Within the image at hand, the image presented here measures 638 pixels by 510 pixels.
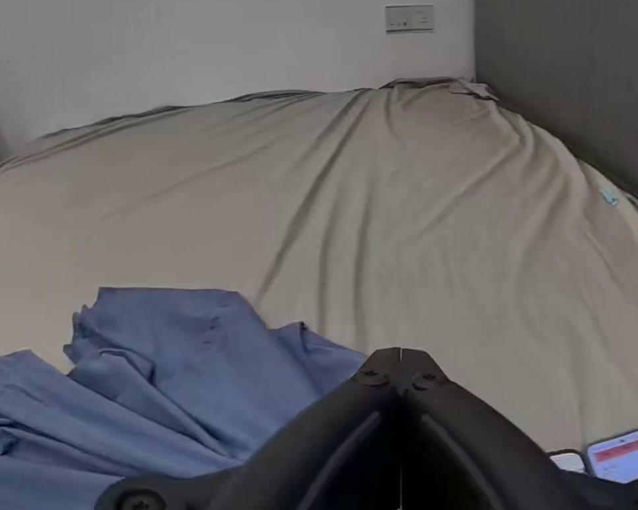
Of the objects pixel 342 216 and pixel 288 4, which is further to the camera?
pixel 288 4

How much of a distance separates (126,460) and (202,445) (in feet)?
0.275

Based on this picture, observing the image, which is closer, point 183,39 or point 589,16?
point 589,16

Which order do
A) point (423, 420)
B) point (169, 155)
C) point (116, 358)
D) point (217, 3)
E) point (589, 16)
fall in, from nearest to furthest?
point (423, 420) → point (116, 358) → point (589, 16) → point (169, 155) → point (217, 3)

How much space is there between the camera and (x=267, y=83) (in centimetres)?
131.7

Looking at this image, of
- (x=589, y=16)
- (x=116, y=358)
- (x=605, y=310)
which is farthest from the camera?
(x=589, y=16)

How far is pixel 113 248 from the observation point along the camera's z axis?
2.027 feet

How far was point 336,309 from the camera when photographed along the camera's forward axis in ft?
1.460

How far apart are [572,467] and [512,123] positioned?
2.885 feet

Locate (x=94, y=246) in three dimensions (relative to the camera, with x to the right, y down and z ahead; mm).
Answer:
(-416, -3, 630)

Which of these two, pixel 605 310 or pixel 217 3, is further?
pixel 217 3

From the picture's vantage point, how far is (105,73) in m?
1.281

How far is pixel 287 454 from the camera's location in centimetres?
7.1

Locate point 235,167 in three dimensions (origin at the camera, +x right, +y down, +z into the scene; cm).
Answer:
(-19.1, -18.9, 82.1)

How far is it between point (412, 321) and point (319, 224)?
0.788ft

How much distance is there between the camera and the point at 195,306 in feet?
1.573

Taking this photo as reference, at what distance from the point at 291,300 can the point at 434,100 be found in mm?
915

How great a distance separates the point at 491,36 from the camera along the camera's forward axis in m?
0.990

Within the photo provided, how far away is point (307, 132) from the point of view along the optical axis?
0.956m

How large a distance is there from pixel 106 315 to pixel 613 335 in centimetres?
63.6

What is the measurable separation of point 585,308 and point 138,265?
62.9 centimetres

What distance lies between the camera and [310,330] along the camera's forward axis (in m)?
0.426

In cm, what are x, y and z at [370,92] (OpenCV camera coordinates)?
(16.7, -57.1, 123.5)
